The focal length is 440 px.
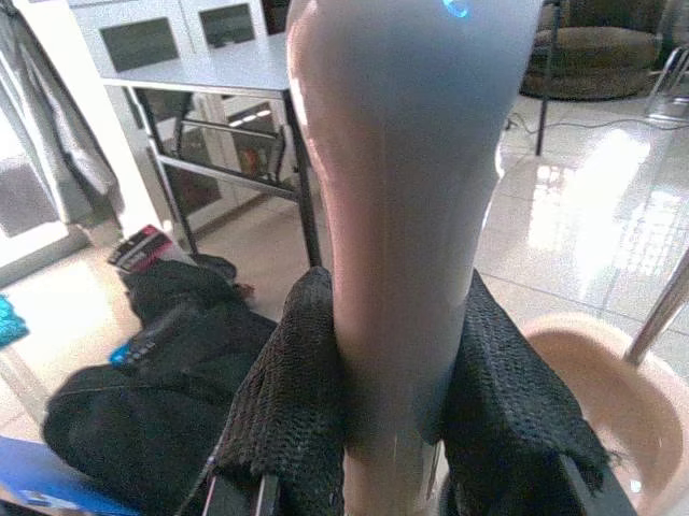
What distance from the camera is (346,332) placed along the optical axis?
63mm

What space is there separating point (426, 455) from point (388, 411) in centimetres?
1.6

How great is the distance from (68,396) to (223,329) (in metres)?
0.279

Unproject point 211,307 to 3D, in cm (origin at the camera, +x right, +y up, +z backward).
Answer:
(-29.7, -10.1, -95.4)

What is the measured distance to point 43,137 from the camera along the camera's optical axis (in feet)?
4.599

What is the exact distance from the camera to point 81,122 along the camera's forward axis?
1416 mm

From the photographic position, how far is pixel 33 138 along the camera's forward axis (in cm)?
141.0

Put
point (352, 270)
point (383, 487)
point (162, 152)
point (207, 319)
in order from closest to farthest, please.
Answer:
1. point (352, 270)
2. point (383, 487)
3. point (207, 319)
4. point (162, 152)

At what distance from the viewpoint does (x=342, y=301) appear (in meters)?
0.062

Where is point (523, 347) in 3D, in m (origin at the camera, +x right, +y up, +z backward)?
(0.026, -0.013, -0.065)

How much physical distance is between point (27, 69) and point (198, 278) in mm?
964

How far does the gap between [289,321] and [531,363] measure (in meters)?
0.039

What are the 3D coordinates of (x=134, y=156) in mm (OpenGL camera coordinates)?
(-669, 329, -1367)

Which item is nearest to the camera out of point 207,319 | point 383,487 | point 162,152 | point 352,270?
point 352,270

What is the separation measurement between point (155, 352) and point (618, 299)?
109.0cm

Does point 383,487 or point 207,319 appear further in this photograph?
point 207,319

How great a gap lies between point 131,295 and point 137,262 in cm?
7.5

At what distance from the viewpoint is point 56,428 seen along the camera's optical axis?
0.656 metres

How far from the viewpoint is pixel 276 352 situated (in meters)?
0.068

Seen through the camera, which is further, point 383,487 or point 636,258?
point 636,258

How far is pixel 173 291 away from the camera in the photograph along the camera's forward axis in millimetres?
972

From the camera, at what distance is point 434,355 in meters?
0.062

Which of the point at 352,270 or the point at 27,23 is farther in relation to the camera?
the point at 27,23
